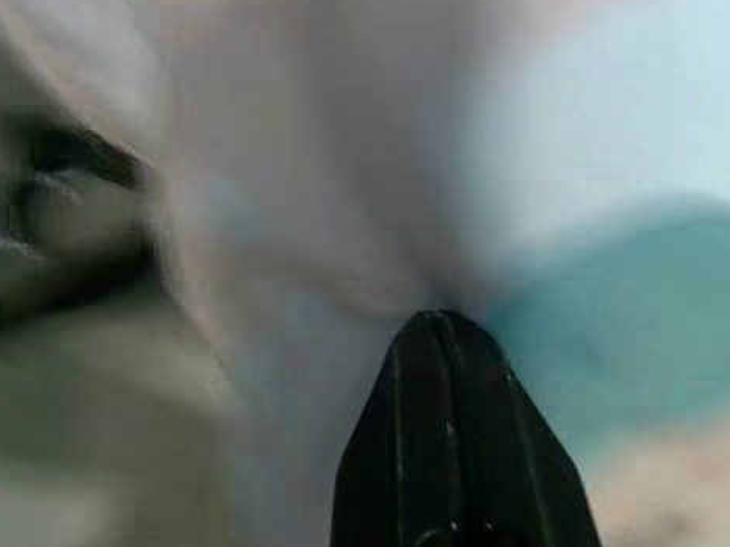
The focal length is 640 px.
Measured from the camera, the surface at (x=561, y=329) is 99 millimetres away.
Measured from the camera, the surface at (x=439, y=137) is 96 millimetres away.
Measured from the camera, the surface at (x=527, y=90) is 91 millimetres away.
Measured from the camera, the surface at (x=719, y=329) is 105 millimetres away.
